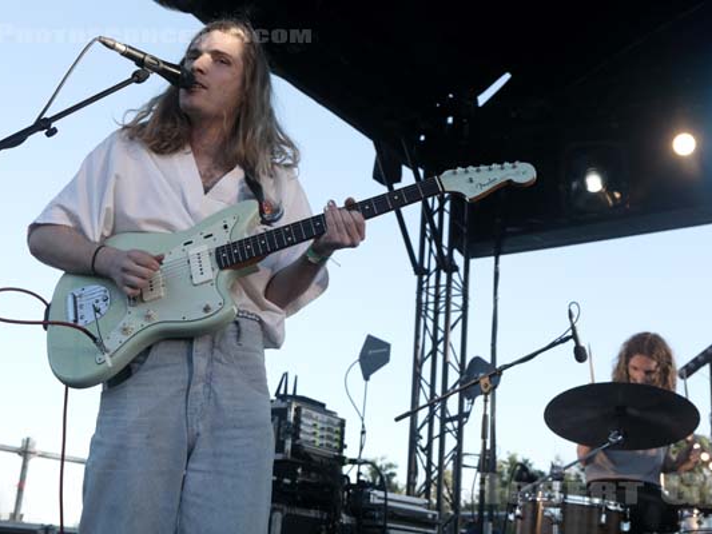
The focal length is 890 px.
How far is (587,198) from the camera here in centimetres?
750

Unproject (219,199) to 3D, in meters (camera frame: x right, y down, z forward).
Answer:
(-0.35, -0.17, 2.32)

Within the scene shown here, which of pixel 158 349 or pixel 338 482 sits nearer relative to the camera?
pixel 158 349

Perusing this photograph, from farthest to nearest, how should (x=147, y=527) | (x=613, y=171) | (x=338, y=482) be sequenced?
1. (x=613, y=171)
2. (x=338, y=482)
3. (x=147, y=527)

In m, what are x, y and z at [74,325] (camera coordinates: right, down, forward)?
(-0.66, 0.14, 2.11)

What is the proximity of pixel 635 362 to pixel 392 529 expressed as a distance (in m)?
1.90

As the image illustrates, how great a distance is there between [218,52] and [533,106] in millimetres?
5599

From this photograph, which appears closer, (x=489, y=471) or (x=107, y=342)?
(x=107, y=342)

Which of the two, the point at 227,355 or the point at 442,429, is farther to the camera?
the point at 442,429

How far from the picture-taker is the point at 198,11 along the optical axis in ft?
20.7

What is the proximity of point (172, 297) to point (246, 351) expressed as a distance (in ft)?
0.77

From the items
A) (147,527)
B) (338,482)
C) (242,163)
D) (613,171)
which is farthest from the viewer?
(613,171)

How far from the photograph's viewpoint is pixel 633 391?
483 centimetres

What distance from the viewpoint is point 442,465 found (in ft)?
24.3

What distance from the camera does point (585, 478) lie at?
5.53 metres

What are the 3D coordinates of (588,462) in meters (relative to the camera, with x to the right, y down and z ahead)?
(1.42, 1.20, 5.45)

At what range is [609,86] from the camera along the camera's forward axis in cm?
761

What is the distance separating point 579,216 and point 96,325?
6.42 meters

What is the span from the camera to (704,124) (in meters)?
7.31

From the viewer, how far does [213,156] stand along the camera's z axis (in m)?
2.42

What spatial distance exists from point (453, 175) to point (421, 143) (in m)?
5.47

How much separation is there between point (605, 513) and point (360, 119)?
3944mm

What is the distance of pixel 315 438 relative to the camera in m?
5.25
